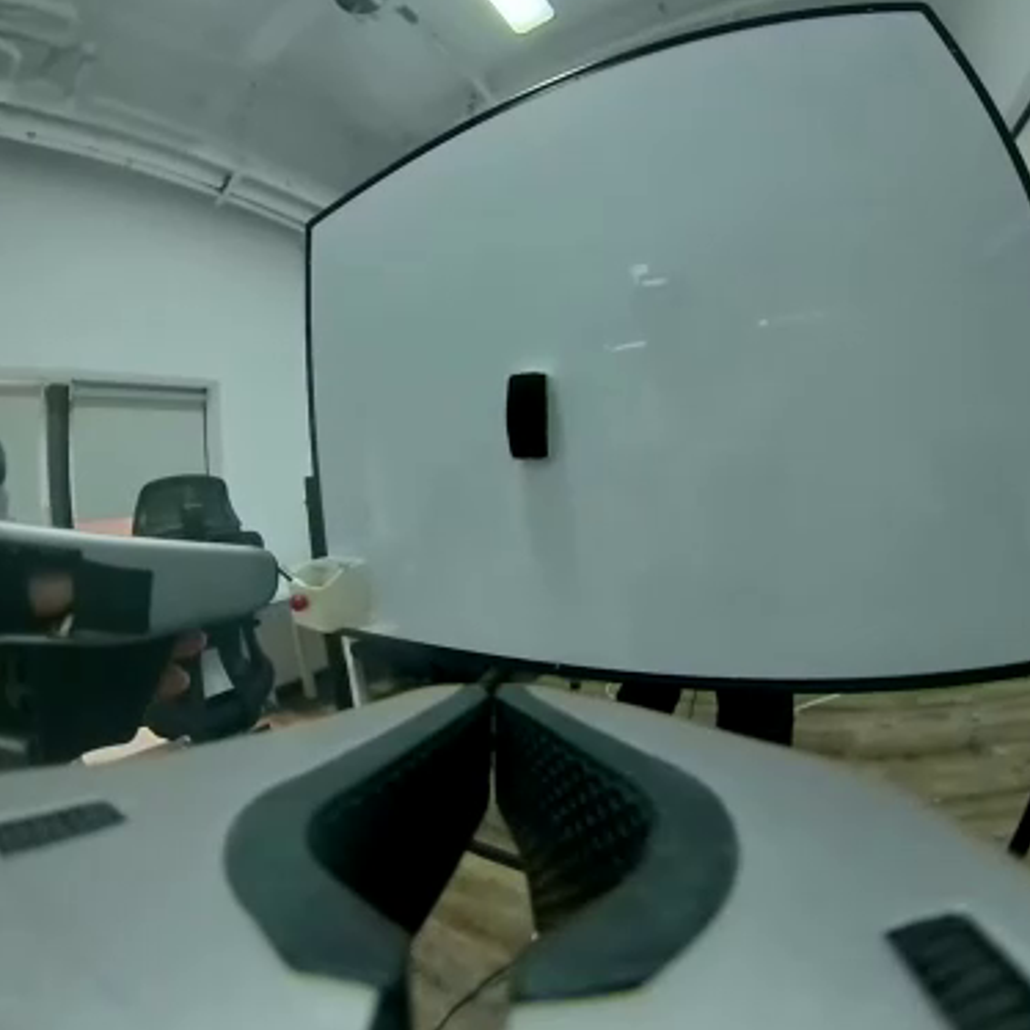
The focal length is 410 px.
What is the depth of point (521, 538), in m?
0.560
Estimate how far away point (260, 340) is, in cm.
220.2
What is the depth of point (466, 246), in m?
0.583
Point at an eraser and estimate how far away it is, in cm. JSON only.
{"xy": [527, 417], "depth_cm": 51.4}
